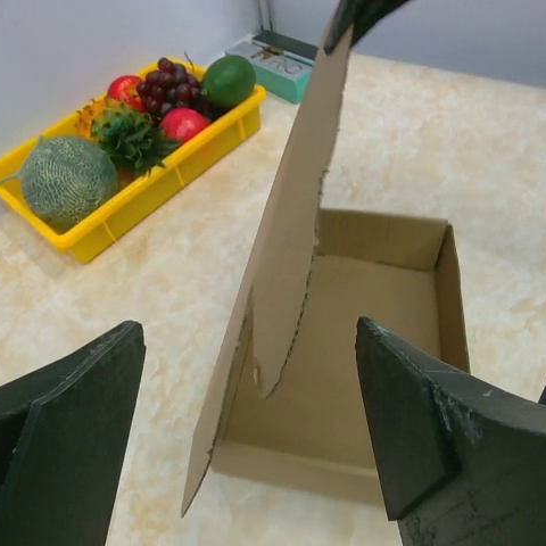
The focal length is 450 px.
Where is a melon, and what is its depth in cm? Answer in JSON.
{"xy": [68, 175], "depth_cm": 52.3}
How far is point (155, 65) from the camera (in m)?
0.770
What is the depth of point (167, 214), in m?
0.607
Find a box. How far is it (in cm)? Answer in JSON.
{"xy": [282, 415], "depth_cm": 40.0}
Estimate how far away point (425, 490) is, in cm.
8.7
